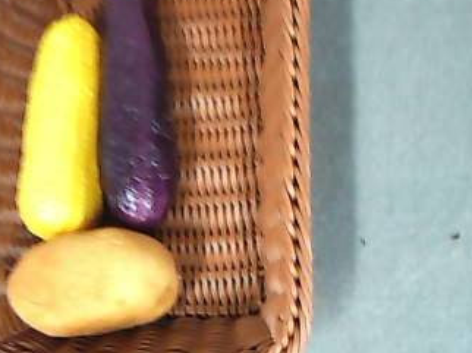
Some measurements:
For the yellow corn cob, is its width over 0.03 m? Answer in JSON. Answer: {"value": true}
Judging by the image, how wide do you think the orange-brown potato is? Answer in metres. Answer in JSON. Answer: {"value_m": 0.055}
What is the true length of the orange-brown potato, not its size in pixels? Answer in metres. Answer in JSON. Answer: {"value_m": 0.087}
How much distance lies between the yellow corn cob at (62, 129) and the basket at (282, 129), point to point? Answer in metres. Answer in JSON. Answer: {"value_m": 0.124}
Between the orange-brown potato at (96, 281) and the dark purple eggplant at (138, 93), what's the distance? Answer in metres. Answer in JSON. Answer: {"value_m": 0.111}
